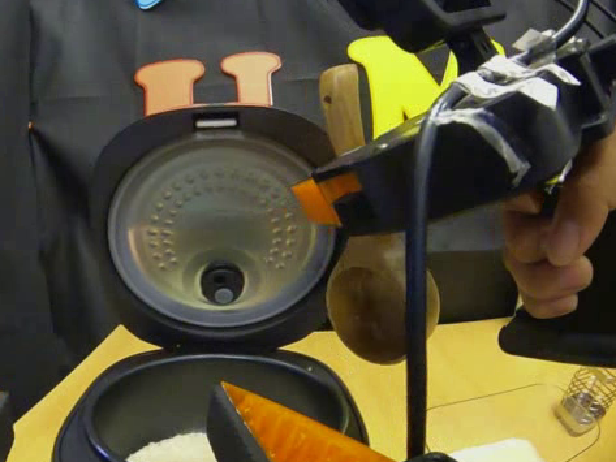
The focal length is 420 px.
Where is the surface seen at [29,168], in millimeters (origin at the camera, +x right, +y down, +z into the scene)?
(-596, -161, 742)

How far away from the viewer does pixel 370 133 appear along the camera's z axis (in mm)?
738

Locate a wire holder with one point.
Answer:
[588, 397]

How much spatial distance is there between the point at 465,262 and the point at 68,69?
93.5 cm

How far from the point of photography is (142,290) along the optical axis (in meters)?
0.33

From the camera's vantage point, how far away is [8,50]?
663mm

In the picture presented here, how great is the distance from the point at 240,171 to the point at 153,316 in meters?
0.16

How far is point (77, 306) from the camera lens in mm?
793

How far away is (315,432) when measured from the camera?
0.375 feet

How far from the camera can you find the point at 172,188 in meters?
0.30

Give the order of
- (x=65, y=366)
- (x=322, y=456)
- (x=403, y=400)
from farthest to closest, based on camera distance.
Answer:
(x=65, y=366) > (x=403, y=400) > (x=322, y=456)

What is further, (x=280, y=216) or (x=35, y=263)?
(x=35, y=263)

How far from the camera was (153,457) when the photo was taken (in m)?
0.28

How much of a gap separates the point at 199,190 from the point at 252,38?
0.59 meters

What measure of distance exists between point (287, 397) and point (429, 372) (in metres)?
0.35

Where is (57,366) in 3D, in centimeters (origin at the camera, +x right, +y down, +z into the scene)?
(-57.4, 39.2, 82.3)

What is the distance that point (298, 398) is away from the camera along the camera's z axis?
321 mm

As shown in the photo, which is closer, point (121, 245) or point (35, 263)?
point (121, 245)
